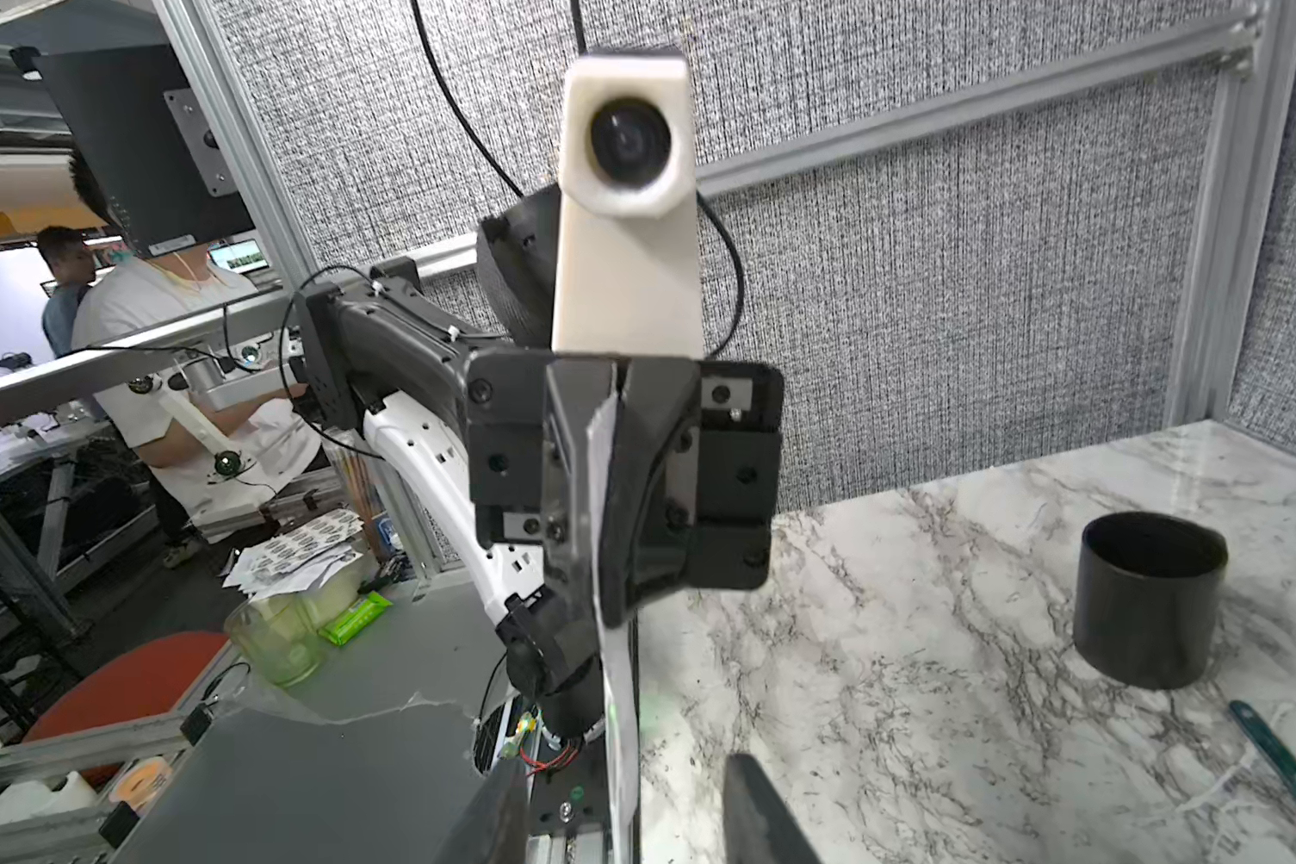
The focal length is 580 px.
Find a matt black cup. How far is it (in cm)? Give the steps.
Position in the image: (1132, 575)
Edge pixels: (1130, 684), (1161, 514)
Size in pixels = sqrt((1161 - 1130)^2 + (684 - 514)^2) = 173 px
Actual size ≈ 12.7 cm
Depth = focal length * actual size / size in pixels = 580 * 12.7 / 173 = 42.6 cm
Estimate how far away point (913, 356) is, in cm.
75.6
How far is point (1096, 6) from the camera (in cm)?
59.4
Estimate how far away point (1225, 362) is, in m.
0.709
